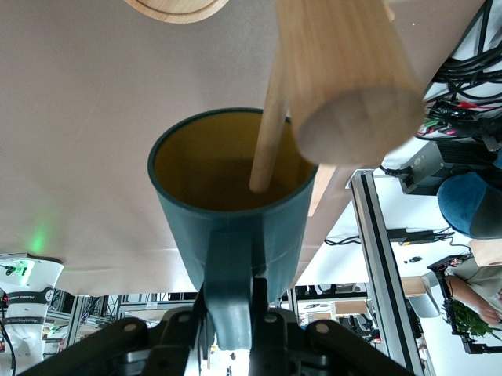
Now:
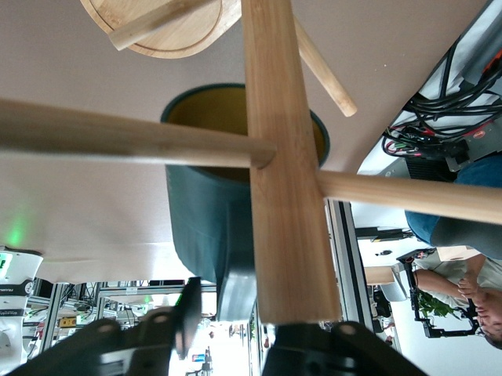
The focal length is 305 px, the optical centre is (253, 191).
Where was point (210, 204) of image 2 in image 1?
moved
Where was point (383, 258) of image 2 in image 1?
[412, 266]
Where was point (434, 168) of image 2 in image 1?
[470, 150]
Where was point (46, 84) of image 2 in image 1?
[61, 62]
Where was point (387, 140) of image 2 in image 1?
hidden
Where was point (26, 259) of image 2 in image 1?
[47, 267]
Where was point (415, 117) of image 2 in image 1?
[447, 90]
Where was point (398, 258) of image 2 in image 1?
[428, 267]
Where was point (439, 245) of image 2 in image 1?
[480, 238]
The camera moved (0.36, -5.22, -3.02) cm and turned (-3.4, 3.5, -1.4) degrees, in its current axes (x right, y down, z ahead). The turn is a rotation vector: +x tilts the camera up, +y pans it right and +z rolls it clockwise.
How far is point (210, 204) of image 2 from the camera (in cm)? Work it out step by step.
In image 1: it moved, so can't triangulate
Estimated depth ≈ 12.9 cm
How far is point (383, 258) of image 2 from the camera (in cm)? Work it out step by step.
In image 1: (412, 266)
Lens distortion: small
Without the rotation = (412, 266) rotated by (3.4, -3.5, 1.4) degrees = (386, 249)
Shift in y = 249 − 258 = -9 px, too small to triangulate
Estimated depth ≈ 152.9 cm
